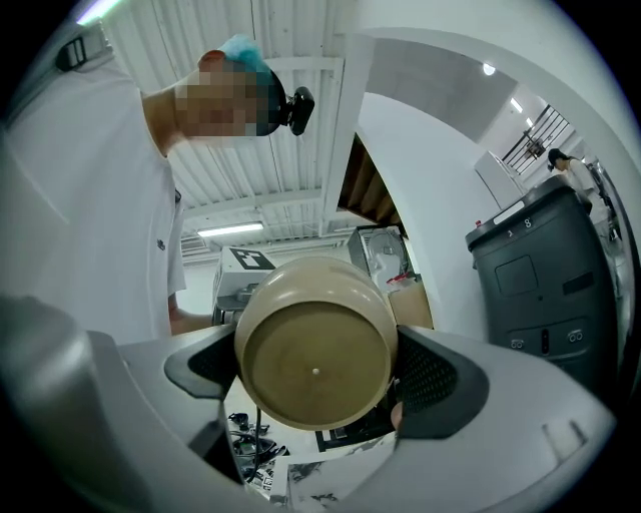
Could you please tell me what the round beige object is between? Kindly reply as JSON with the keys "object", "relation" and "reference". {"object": "round beige object", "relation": "between", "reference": "the two gripper jaws"}
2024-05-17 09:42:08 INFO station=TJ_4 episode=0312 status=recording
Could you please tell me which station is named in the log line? Station TJ_4
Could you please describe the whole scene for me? This is a fisheye view looking up from a gripper inside a room with a white ribbed ceiling and bright strip lights. A person in a white top and blue head covering, with a blurred face, stands at the left, while a rounded beige vessel is held in the middle. On the right there is a large dark grey case, with another person partly visible behind it.
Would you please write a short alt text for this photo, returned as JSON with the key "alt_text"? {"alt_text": "Fisheye view from a gripper in an indoor workspace, with a person in a white top standing close by."}
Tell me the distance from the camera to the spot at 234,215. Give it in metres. Roughly 2.5m.
